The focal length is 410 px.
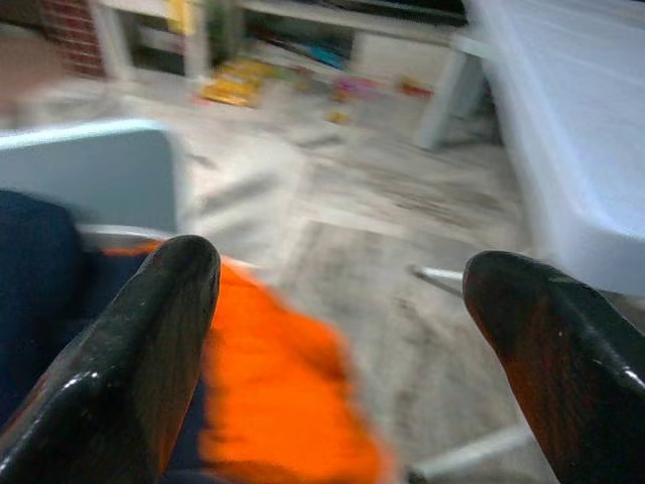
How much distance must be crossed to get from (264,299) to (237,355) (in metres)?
0.042

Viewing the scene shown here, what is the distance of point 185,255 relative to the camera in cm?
8.6

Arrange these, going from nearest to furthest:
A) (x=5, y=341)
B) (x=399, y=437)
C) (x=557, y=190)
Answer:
1. (x=5, y=341)
2. (x=557, y=190)
3. (x=399, y=437)

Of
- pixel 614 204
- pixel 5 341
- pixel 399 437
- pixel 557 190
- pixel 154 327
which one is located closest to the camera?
pixel 154 327

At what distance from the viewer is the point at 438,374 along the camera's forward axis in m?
0.921

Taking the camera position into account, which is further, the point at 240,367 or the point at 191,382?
the point at 240,367

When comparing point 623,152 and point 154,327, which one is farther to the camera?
point 623,152

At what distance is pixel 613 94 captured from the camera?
36.0 centimetres

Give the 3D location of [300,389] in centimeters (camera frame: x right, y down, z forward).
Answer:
(-1.5, 8.5, 23.9)

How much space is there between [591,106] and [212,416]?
1.200 ft

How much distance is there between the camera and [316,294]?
103.4 cm

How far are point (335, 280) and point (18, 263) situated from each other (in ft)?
2.912

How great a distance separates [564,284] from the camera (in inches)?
2.87

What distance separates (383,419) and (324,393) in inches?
26.27

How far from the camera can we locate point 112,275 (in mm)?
260

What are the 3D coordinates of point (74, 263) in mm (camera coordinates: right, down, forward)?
(-145, 11, 233)

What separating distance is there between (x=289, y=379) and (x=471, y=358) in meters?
0.825

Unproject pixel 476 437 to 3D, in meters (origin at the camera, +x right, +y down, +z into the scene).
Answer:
(0.307, 0.397, 0.837)

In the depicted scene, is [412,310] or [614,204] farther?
[412,310]

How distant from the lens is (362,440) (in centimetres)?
22.7

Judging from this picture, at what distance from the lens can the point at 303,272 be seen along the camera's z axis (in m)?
1.081

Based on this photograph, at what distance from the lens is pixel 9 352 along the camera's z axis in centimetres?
18.7

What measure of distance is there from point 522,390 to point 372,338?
0.909 meters
